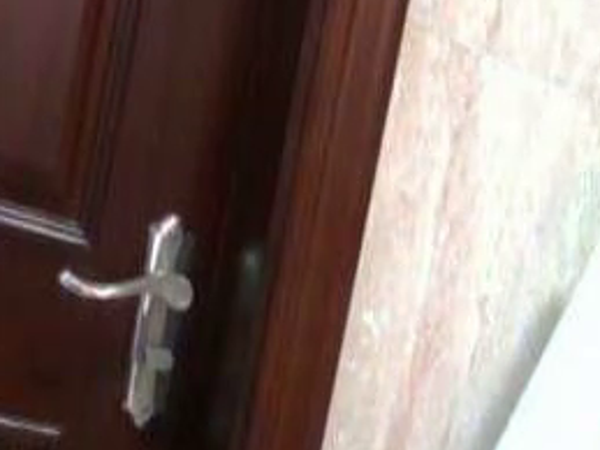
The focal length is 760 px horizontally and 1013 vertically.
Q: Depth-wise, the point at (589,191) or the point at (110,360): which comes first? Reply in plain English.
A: Between the point at (589,191) and the point at (110,360), the one closer to the camera is the point at (110,360).
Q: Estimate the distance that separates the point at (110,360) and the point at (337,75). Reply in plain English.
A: In the real scene, the point at (110,360) and the point at (337,75) are separated by 0.266 metres, point to point.
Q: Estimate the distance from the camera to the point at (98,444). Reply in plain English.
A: The point at (98,444) appears at a camera distance of 0.655 metres.
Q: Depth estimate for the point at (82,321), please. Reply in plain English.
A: The point at (82,321) is at a depth of 0.646 metres.
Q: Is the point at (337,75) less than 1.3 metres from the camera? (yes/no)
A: Yes
